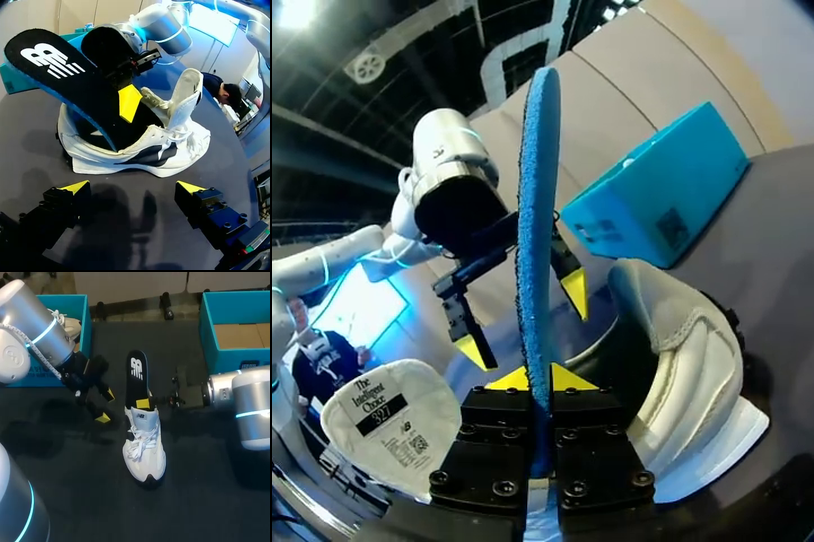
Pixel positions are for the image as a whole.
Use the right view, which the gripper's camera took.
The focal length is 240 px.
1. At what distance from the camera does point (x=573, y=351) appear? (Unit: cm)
31.5 centimetres
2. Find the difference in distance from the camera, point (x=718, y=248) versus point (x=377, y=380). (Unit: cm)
13.4 centimetres
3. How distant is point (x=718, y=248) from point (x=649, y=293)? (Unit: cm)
22.4 centimetres
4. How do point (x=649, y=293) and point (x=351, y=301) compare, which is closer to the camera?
Point (x=649, y=293)
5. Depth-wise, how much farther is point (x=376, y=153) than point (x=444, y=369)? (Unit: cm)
151.6 centimetres
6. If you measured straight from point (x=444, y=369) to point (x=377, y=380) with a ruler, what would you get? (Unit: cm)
218.8 centimetres
